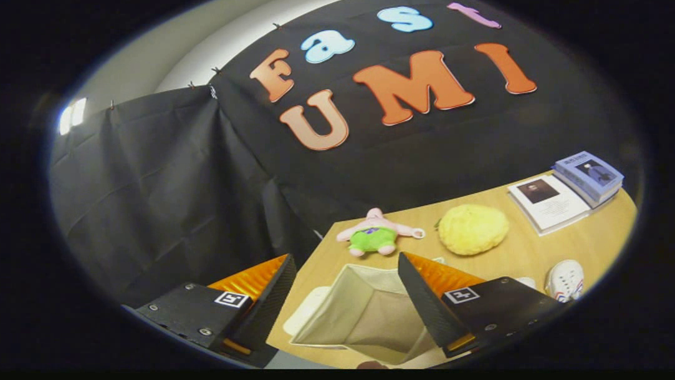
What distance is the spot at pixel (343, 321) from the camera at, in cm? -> The spot at pixel (343, 321) sits about 30.4 cm away.
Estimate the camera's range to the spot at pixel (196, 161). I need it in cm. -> It's about 79.1 cm away.
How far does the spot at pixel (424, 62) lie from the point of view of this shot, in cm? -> Approximately 53.5 cm.
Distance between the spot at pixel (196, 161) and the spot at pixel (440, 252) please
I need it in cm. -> Roughly 104.4 cm in a straight line.
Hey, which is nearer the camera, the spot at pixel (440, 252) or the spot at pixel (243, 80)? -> It's the spot at pixel (440, 252).
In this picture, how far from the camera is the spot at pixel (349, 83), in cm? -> The spot at pixel (349, 83) sits about 67.5 cm away.
